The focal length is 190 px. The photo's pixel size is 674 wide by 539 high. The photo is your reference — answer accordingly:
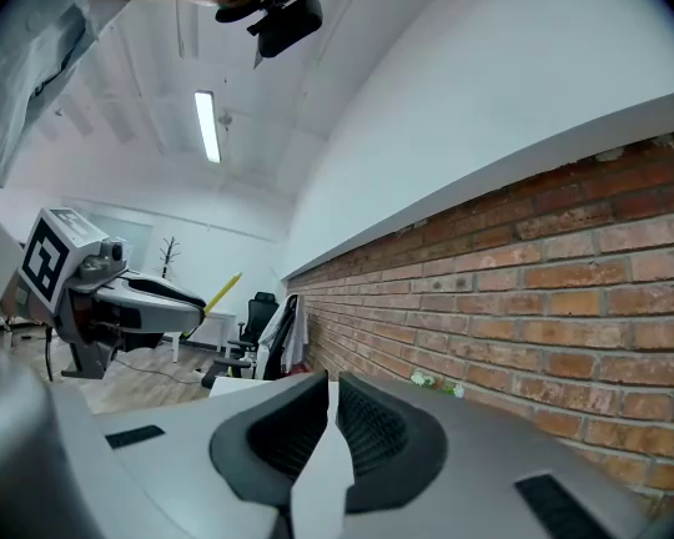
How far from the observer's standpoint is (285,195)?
3.847 m

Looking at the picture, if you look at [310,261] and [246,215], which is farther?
[246,215]

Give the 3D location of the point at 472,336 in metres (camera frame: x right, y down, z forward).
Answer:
(0.358, 0.174, 0.423)

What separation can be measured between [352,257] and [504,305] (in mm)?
904

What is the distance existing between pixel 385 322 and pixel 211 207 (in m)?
3.858

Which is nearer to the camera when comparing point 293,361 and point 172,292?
point 172,292

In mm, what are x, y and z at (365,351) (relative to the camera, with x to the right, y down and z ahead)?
(133, 382, 836)

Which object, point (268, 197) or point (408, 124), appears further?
point (268, 197)

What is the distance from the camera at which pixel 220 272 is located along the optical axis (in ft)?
10.210

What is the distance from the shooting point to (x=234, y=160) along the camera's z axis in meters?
2.857

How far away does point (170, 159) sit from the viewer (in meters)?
2.743

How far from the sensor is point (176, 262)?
277.3cm

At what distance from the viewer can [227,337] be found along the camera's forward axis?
2722 mm

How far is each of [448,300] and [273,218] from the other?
377.1 centimetres

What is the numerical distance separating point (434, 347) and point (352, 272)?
0.705 m

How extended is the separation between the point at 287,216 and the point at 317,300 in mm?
2759

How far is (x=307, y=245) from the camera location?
180.8cm

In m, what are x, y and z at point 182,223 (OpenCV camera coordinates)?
(-2.876, -0.876, 2.903)

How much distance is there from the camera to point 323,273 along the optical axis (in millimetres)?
1658

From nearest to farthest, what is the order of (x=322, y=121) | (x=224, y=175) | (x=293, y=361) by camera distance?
(x=293, y=361) → (x=322, y=121) → (x=224, y=175)

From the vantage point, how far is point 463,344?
438 mm

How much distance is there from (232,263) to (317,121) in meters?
2.722

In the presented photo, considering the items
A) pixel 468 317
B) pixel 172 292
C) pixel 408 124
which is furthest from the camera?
pixel 408 124
